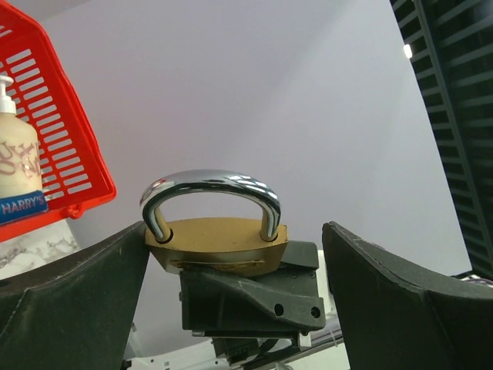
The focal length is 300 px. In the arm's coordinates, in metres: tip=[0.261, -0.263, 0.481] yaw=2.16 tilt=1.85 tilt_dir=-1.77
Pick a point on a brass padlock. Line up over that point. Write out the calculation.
Brass padlock: at (245, 247)
Spot straight below the gripper: (204, 239)
Error right in the image: about 0.011 m
Error up in the image: about 0.000 m
Image right, in the arm's axes = (cos(yaw), sin(yaw)) = (cos(2.16), sin(2.16)) = (-0.556, 0.831)
Image up, in the arm's axes = (-sin(yaw), cos(yaw)) = (-0.831, -0.556)
Move = error right * image right + error up * image up = 0.011 * (-0.556, 0.831) + 0.000 * (-0.831, -0.556) = (-0.006, 0.009) m
Goal = tip + move = (0.261, -0.263) + (-0.006, 0.009) = (0.255, -0.254) m
Length of the move = sqrt((-0.006)^2 + 0.009^2) = 0.011 m
Lined up to begin with (within 0.02 m)? 0.011 < 0.02, so yes
